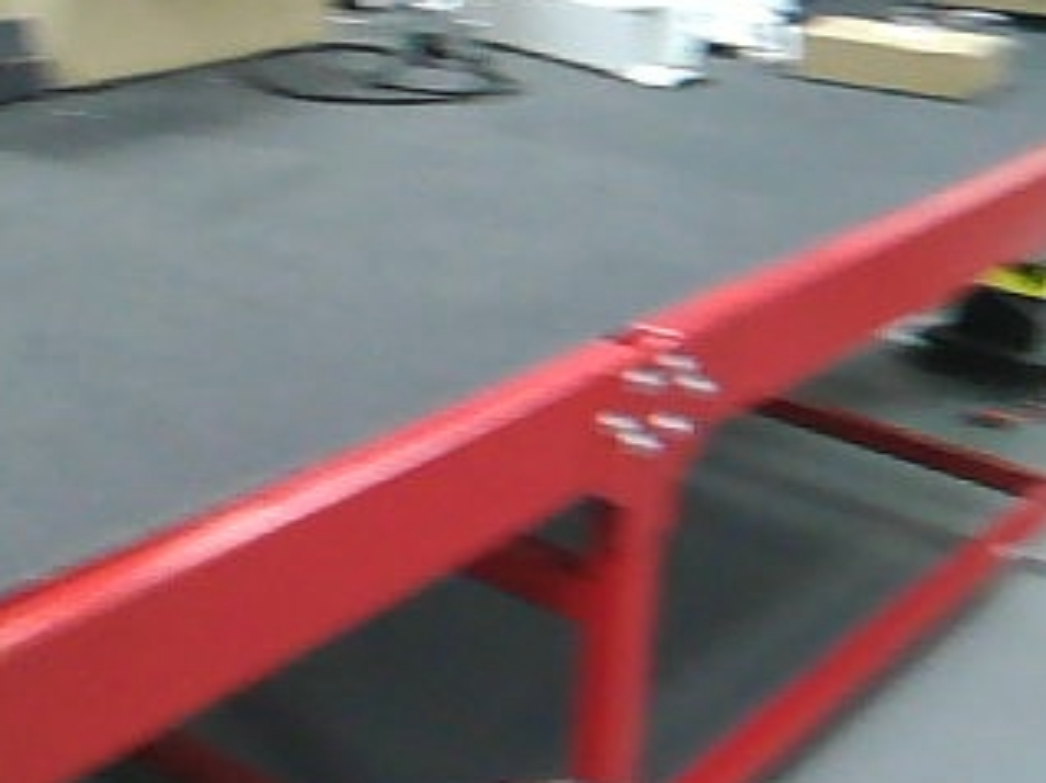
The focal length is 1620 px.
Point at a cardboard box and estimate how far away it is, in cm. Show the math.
Location: (916, 57)
Edge pixels: (805, 43), (1007, 71)
Size in the image = √((1007 − 805)² + (71 − 43)²) = 204 px
Physical size ≈ 22.4 cm
Depth = focal length × physical size ÷ size in the image = 1620 × 22.4 ÷ 204 = 177.9 cm
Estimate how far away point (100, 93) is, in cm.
145.1
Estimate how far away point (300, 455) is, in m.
0.879
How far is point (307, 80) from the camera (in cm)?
157.4
